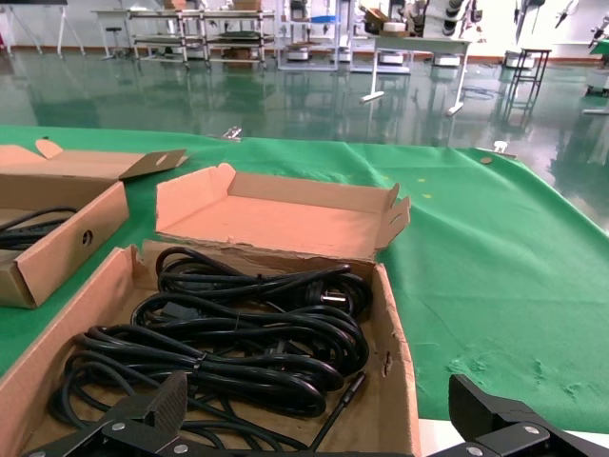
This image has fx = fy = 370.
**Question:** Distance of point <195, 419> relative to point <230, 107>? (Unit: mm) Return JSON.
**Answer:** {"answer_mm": 3362}

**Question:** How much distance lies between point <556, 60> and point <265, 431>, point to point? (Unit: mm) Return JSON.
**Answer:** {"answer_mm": 5464}

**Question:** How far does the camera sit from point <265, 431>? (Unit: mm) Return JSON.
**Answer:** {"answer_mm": 237}

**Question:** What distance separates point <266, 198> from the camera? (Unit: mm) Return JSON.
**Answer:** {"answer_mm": 517}

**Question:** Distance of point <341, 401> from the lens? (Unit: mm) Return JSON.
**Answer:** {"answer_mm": 247}

